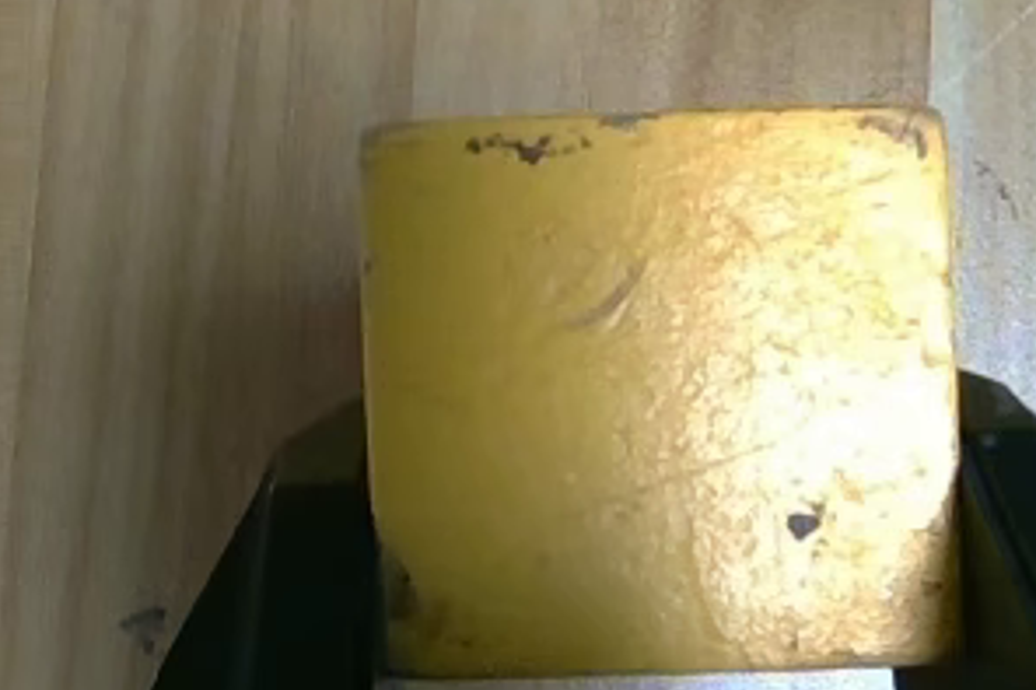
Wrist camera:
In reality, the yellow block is 1.6 inches wide.
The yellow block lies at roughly 3.9 inches from the camera.
